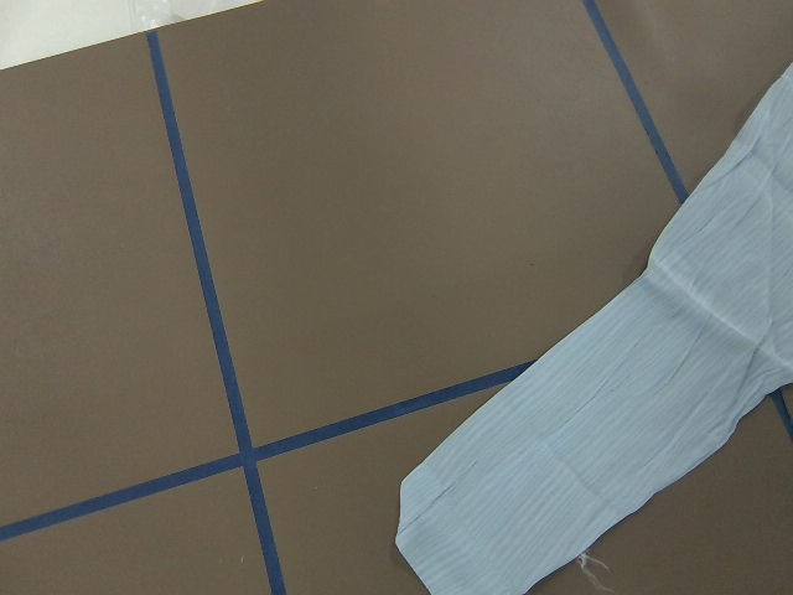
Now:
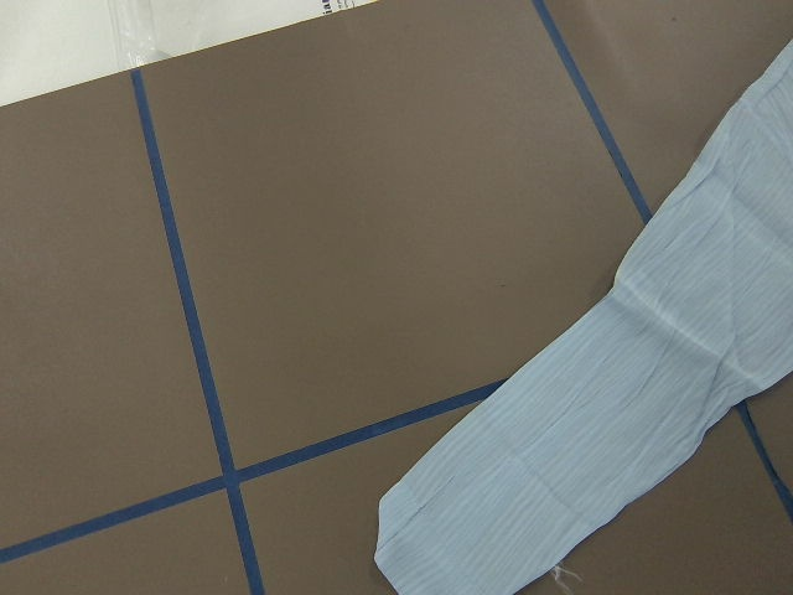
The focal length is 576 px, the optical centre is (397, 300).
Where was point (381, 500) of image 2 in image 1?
[402, 481]
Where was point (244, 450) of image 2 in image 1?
[262, 428]
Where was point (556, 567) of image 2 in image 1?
[583, 554]
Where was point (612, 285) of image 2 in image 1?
[646, 266]
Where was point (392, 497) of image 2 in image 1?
[414, 479]
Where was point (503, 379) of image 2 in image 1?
[531, 361]
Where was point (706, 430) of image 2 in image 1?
[740, 419]
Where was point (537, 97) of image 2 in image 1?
[570, 69]
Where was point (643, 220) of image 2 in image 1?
[679, 199]
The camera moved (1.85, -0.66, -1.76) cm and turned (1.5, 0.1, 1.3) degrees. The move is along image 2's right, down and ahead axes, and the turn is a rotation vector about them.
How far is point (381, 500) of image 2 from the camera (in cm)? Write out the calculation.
Same point in image 1: (402, 481)
Lens distortion: small
Without the rotation = (402, 481) rotated by (-1.5, -0.1, -1.3) degrees = (405, 498)
Disparity in x = 405 - 381 = 24 px
Pixels from centre = 405 - 397 = 8 px
Depth = (focal length · move right - pixels from centre · move ahead) / disparity = (576 · 1.85 - 8 · (-1.76)) / 24 = (1065.6 - (-14.08)) / 24 = 1079.68 / 24 = 45.0 cm
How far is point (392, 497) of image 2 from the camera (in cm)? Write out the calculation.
Same point in image 1: (414, 479)
Lens distortion: small
Without the rotation = (414, 479) rotated by (-1.5, -0.1, -1.3) degrees = (417, 495)
Disparity in x = 417 - 392 = 25 px
Pixels from centre = 417 - 397 = 20 px
Depth = (focal length · move right - pixels from centre · move ahead) / disparity = (576 · 1.85 - 20 · (-1.76)) / 25 = (1065.6 - (-35.2)) / 25 = 1100.8 / 25 = 44.0 cm
